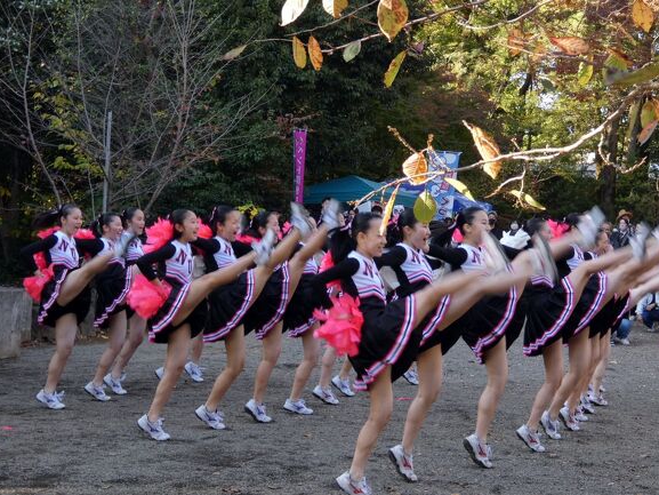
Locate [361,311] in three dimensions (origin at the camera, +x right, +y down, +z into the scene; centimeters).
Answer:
(19, 39, 614)

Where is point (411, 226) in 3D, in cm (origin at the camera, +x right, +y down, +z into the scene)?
(58, -15, 717)

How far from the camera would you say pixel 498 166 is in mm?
3847

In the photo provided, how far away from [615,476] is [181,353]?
3.19 metres

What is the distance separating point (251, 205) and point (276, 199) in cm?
299

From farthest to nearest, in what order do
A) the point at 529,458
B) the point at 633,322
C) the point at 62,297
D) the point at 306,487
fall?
the point at 633,322 → the point at 62,297 → the point at 529,458 → the point at 306,487

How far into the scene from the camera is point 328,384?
9658mm

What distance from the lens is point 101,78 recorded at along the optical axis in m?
14.4

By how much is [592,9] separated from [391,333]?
2.65m

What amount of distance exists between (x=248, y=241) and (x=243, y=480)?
341 centimetres

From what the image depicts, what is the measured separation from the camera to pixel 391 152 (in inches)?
1019

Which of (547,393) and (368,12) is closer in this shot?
(547,393)

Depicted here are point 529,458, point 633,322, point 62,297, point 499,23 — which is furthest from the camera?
point 633,322

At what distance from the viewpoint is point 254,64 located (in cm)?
1910

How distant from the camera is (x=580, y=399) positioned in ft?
30.8

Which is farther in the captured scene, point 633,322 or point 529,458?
point 633,322

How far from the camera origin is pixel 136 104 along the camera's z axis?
14.8 m

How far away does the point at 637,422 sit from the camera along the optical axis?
912 cm

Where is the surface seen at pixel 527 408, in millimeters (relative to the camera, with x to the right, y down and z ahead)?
(1875, 1528, 9619)

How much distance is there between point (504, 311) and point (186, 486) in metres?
2.59

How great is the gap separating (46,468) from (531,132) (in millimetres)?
21196

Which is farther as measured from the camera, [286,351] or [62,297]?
[286,351]

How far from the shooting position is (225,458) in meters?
6.92
